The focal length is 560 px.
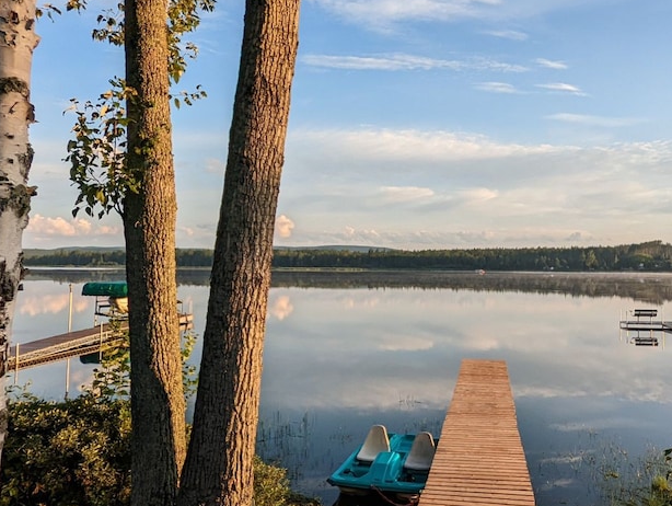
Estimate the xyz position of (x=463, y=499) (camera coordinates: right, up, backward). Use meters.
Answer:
(1.91, -3.59, -8.21)

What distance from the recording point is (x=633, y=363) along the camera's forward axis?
25.9 metres

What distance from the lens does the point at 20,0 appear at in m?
2.42

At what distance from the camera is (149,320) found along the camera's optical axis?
515 cm

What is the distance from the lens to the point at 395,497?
10583 millimetres

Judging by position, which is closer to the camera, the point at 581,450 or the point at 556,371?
the point at 581,450

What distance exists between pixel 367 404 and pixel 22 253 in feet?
54.8

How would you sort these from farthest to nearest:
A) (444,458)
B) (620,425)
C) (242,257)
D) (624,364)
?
(624,364), (620,425), (444,458), (242,257)

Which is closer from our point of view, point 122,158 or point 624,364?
point 122,158

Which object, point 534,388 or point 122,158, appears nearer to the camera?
point 122,158

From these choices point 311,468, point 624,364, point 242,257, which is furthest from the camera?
point 624,364

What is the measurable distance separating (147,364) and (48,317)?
38419mm

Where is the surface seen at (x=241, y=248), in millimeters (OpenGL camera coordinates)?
(-746, 48, -4706)

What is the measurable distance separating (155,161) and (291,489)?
8.76 metres

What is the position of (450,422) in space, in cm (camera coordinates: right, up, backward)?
(266, -382, -1272)

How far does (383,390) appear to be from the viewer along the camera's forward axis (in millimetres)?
20246

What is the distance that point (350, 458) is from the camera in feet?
39.4

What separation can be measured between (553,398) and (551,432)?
13.8ft

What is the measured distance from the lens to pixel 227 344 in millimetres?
4699

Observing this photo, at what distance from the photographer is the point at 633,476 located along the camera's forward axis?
11.9 m

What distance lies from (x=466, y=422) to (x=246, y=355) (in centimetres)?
919

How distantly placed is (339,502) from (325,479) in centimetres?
136

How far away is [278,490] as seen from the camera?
303 inches
